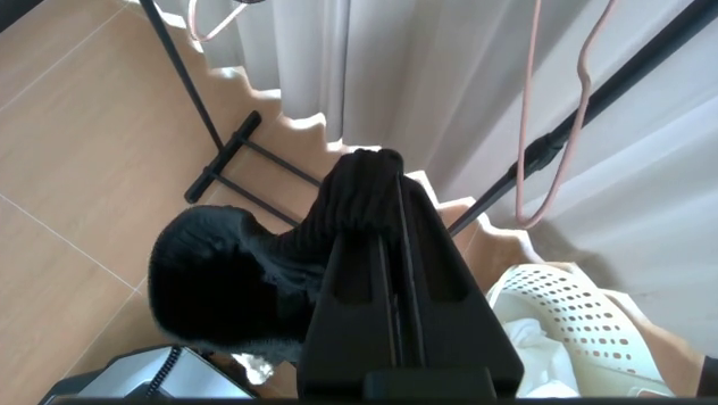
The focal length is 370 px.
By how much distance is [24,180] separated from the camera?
1228mm

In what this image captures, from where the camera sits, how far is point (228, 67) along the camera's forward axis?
1457 mm

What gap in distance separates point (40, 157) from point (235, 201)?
27.46 inches

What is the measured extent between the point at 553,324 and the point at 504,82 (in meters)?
0.795

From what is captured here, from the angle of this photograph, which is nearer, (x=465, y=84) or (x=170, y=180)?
(x=465, y=84)

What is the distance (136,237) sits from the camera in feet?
3.931

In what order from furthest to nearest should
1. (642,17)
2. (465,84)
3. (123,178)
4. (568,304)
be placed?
(123,178) > (568,304) > (465,84) > (642,17)

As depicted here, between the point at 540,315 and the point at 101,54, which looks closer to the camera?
the point at 540,315

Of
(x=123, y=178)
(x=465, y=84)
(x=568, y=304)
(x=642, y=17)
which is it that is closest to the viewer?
(x=642, y=17)

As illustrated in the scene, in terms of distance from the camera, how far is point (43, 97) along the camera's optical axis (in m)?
1.346

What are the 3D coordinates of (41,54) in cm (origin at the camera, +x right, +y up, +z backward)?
(-122.6, 57.2, -141.0)

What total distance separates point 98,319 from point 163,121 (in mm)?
703

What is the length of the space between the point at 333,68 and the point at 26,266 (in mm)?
1120

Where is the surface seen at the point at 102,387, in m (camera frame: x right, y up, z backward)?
(-0.581, -0.419, -0.828)

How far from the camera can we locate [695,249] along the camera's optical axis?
33.08 inches

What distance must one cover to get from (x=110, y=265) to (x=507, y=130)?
1.221 metres

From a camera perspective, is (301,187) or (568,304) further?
(301,187)

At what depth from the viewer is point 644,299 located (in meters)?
1.152

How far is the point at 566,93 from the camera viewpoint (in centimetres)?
72.4

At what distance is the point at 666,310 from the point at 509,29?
3.411 ft

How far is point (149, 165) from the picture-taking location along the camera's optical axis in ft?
4.239

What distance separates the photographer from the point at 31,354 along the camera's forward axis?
3.434 ft

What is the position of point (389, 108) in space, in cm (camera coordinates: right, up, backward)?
(8.8, 27.6, -109.2)
